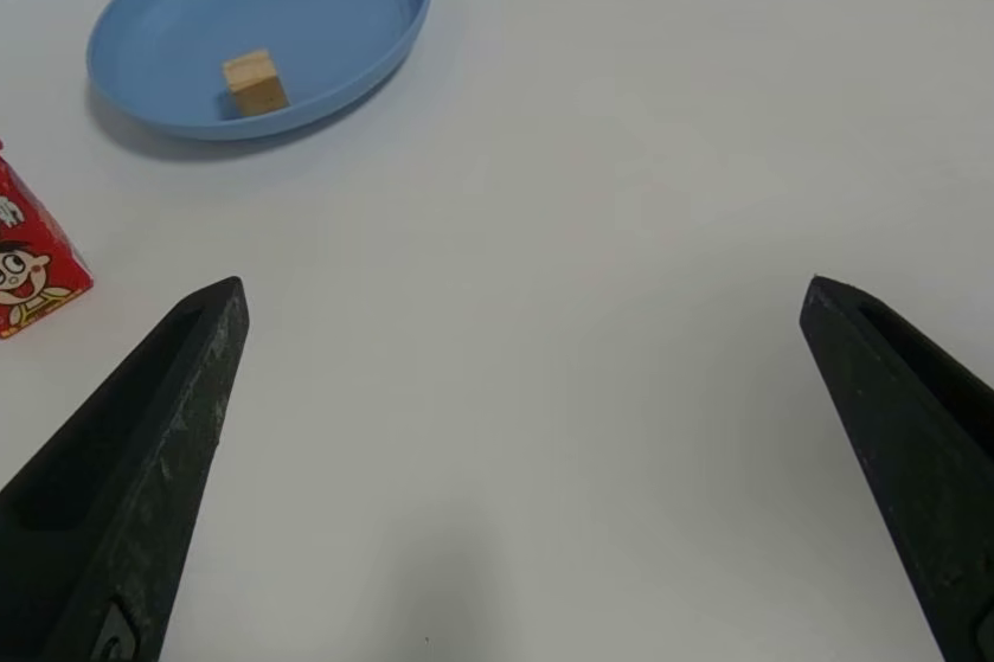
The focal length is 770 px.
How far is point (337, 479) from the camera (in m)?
0.285
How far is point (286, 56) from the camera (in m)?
0.438
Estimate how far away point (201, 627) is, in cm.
26.1
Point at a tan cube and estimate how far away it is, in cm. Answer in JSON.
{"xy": [250, 70], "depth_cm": 39.1}
